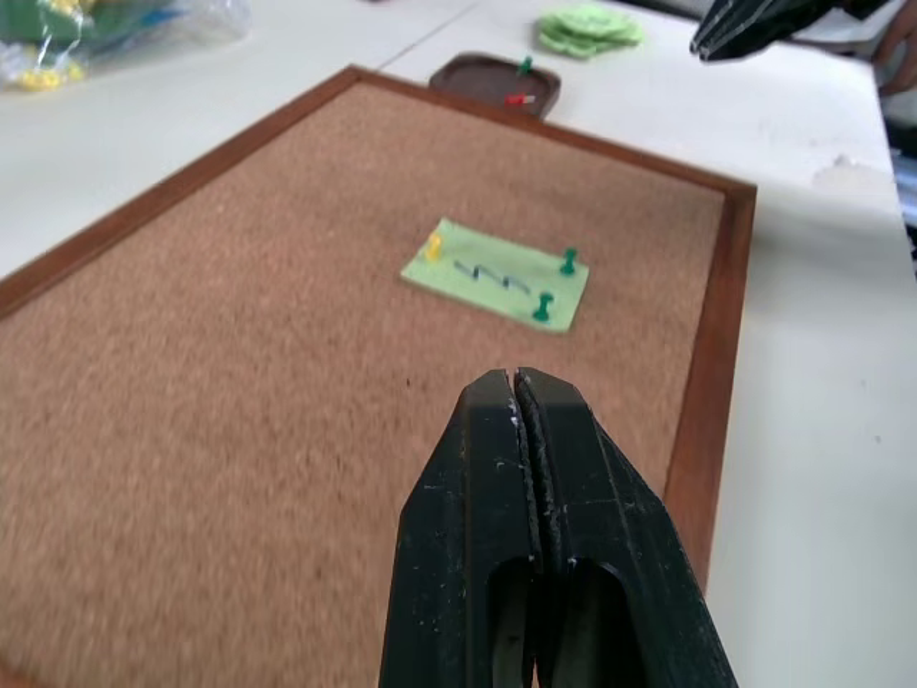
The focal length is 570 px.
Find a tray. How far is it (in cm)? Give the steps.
Location: (499, 83)
Opposite edges: (442, 67), (556, 98)
Apparent size = √((556 − 442)² + (98 − 67)²) = 118 px
Physical size ≈ 9.0 cm
Depth = focal length × physical size ÷ apparent size = 570 × 9.0 ÷ 118 = 43.5 cm
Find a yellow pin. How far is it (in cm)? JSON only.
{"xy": [434, 245], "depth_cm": 27.9}
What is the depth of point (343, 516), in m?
0.18
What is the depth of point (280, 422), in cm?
20.4
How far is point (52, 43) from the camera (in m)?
0.35
